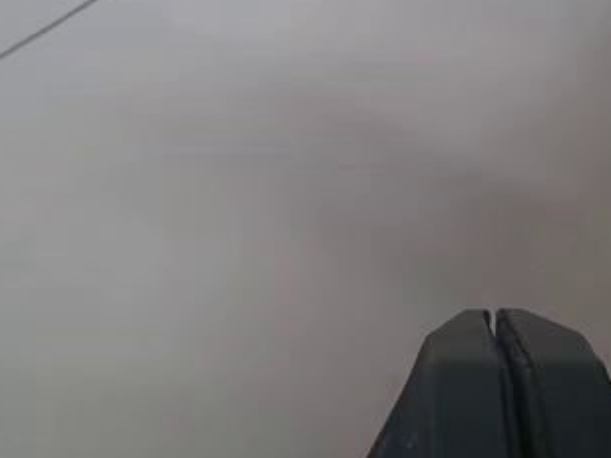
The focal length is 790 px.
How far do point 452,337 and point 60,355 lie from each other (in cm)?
7.8

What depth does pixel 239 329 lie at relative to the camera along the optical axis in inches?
5.41

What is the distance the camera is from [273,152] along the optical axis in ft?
0.543

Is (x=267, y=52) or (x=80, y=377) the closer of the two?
(x=80, y=377)

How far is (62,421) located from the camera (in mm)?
128

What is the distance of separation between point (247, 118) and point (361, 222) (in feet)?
0.125

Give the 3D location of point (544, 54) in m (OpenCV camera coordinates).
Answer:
(0.056, -0.041, 0.183)

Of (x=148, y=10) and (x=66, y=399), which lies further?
(x=148, y=10)

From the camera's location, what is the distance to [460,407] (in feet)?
0.223

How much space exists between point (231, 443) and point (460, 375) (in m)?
0.061

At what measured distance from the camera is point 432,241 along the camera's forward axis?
0.147m

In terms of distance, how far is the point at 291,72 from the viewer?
0.597ft

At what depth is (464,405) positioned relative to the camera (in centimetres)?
6.8

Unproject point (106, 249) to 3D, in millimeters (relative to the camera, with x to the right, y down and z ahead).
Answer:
(-36, 4, 151)

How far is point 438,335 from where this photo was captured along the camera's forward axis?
0.083 m

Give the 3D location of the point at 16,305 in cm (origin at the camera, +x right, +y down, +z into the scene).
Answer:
(-4.9, 1.3, 14.3)

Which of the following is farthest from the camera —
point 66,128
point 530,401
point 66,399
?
point 66,128

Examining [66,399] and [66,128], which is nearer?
[66,399]

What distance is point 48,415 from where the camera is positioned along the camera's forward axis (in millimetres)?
129

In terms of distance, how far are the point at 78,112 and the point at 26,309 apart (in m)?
0.051

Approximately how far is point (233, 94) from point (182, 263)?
0.156 feet

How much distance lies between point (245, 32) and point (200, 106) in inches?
1.08

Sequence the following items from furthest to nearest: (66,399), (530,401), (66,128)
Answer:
(66,128)
(66,399)
(530,401)
